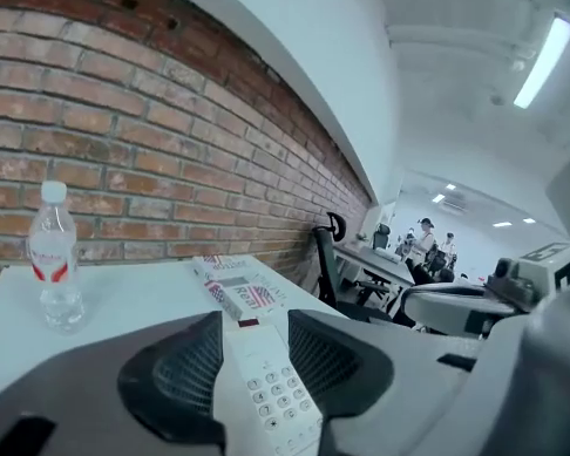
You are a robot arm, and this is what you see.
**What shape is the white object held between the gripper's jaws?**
Long and rectangular

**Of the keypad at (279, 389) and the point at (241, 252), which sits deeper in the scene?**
The point at (241, 252).

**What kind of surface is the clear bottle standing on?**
It is standing on a plain white tabletop.

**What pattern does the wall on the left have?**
It has rows of reddish-brown bricks separated by lighter mortar lines.

